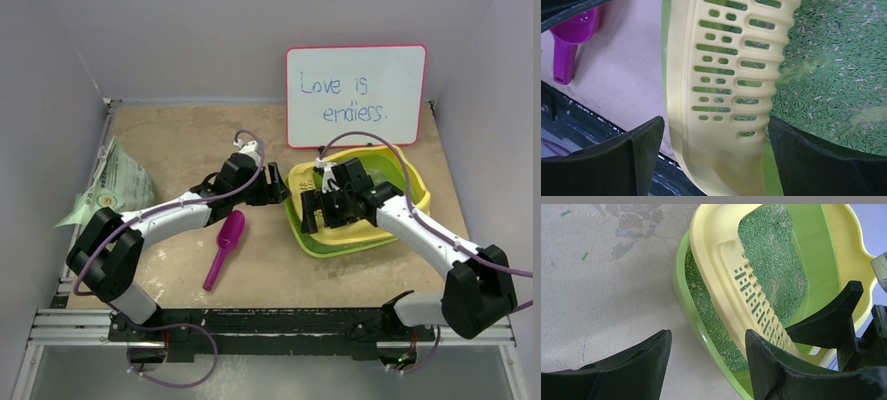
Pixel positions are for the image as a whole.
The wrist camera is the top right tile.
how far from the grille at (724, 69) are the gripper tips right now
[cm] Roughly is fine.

5

